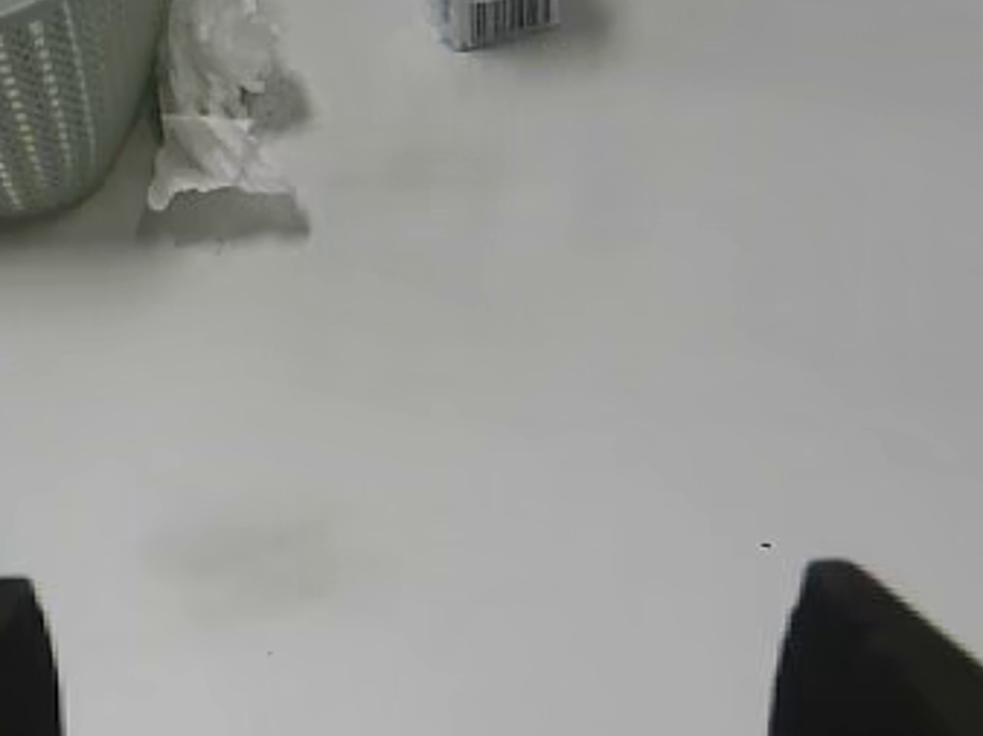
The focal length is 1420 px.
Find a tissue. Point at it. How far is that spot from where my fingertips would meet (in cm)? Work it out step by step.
Where the fingertips would meet: at (422, 688), depth ≈ 12.1 cm
Tissue: at (219, 62), depth ≈ 46.8 cm
Ahead = object depth − fingertip depth = 46.8 − 12.1 = 34.7 cm
Right of the fingertips ≈ -7.0 cm
Down from the fingertips ≈ -13.3 cm
Distance = √(ahead² + right² + down²) = √(34.7² + (-7.0)² + (-13.3)²) = 37.8 cm
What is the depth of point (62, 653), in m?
0.365
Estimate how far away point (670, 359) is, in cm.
40.5
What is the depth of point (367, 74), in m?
0.499
